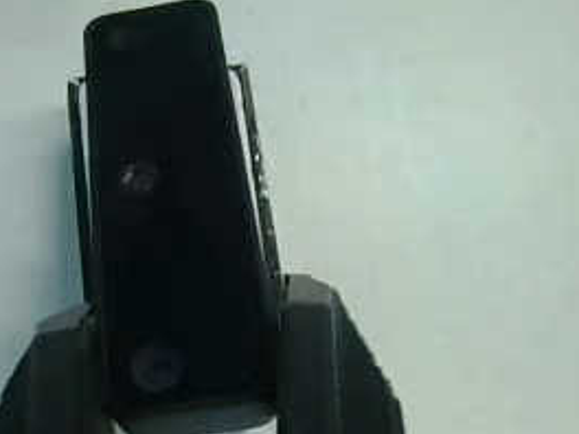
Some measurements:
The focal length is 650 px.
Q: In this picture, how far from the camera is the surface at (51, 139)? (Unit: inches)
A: About 7.6 inches.
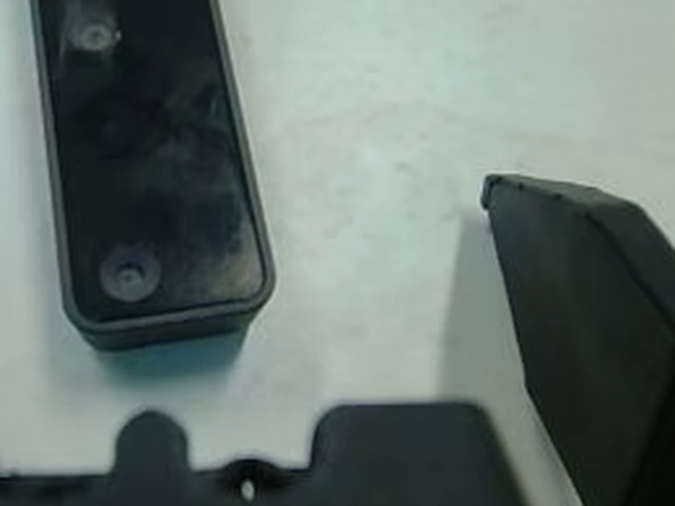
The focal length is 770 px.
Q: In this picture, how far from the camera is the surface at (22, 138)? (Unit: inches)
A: About 4.5 inches.
